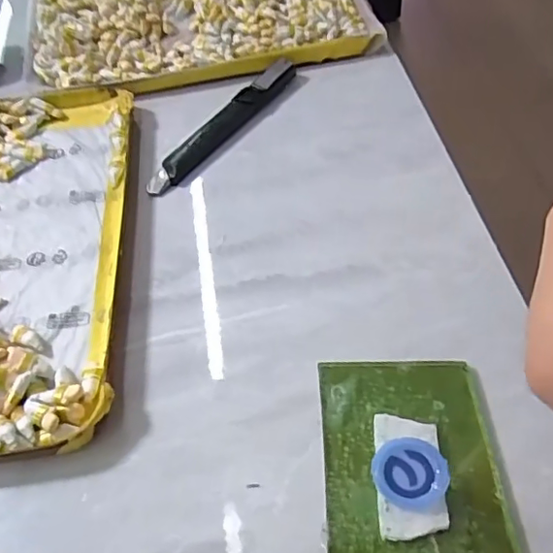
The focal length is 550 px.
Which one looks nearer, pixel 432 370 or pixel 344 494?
pixel 344 494

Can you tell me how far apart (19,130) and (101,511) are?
0.822 feet

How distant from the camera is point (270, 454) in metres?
0.221

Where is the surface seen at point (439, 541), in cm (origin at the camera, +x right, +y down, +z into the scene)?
(5.8, 9.5, 18.8)

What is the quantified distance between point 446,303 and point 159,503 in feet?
0.509

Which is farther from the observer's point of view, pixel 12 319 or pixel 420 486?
pixel 12 319

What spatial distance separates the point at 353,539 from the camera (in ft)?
0.632

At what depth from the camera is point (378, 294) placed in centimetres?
26.7

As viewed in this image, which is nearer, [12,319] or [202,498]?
[202,498]

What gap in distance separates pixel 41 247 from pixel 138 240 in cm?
5.0

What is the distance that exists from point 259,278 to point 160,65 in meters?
0.188

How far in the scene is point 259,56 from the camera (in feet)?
1.253

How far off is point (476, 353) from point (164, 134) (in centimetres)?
23.4

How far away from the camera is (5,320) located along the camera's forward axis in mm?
275

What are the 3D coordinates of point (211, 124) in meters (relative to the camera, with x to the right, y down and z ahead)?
(-0.038, -0.090, 0.344)

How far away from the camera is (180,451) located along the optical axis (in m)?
0.225

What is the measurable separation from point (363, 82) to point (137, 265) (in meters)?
0.197

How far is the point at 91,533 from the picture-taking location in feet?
0.680

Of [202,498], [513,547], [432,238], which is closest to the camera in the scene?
[513,547]

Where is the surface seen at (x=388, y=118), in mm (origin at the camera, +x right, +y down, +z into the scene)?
(70, -97, 352)

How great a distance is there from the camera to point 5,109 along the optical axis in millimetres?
364

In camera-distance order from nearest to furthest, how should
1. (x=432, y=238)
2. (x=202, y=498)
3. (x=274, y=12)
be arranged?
(x=202, y=498) → (x=432, y=238) → (x=274, y=12)

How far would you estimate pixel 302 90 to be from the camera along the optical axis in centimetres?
37.3
